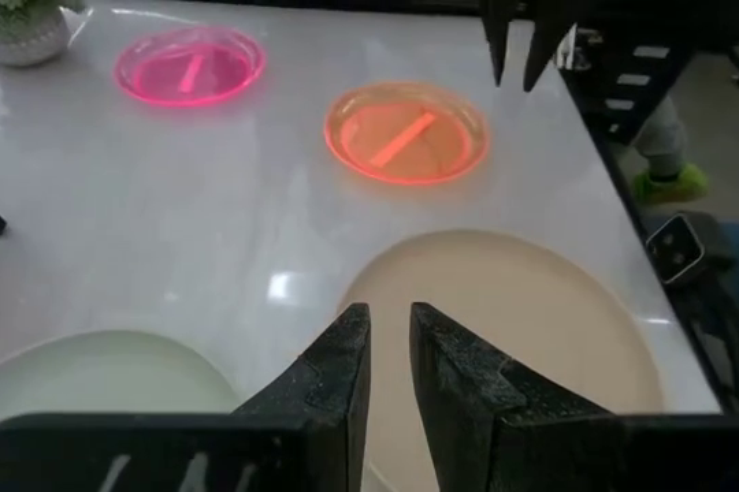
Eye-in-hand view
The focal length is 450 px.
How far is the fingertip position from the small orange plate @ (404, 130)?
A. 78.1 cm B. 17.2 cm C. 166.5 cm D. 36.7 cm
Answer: D
